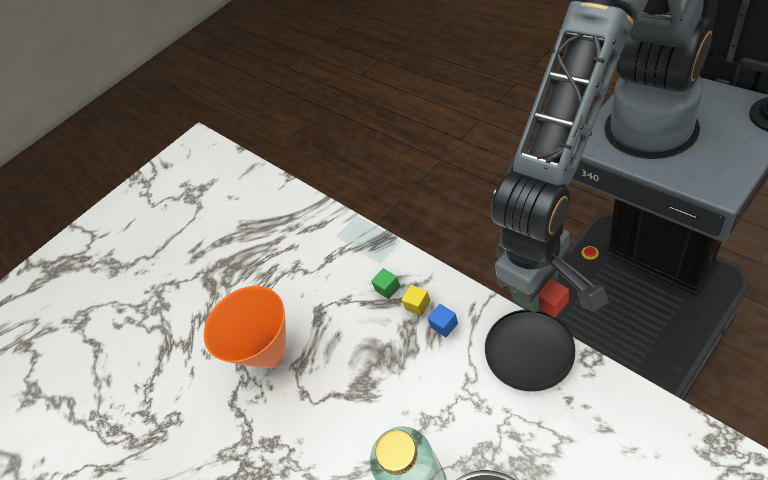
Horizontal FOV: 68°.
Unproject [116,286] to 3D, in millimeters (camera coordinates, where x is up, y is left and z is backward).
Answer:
(-97, 556, -1181)

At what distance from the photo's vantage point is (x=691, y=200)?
0.932 meters

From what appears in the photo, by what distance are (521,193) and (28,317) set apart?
107.0 cm

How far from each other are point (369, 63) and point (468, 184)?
41.87 inches

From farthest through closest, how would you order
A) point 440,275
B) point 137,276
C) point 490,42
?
point 490,42
point 137,276
point 440,275

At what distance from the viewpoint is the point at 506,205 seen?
2.146 feet

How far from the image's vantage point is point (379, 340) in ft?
3.145

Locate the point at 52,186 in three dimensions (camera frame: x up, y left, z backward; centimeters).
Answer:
(28.1, 174.1, -298.4)

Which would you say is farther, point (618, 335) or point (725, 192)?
point (618, 335)

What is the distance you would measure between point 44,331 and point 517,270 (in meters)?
0.970

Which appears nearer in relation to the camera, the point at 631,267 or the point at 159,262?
the point at 159,262

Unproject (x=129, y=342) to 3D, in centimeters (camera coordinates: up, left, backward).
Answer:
(-19.5, 48.5, -108.2)

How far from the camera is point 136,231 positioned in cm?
127.1

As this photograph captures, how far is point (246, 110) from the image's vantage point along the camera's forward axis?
117.80 inches

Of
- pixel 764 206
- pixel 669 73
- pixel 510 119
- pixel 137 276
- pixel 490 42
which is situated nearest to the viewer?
pixel 669 73

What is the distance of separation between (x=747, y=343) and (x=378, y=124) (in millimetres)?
1709

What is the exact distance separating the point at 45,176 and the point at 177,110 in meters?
0.779

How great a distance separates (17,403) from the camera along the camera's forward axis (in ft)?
3.464

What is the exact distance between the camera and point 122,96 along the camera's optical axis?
3376mm

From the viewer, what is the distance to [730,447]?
74.1cm

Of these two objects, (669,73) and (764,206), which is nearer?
(669,73)

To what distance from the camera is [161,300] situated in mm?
1128

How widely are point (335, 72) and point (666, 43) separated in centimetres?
236.1
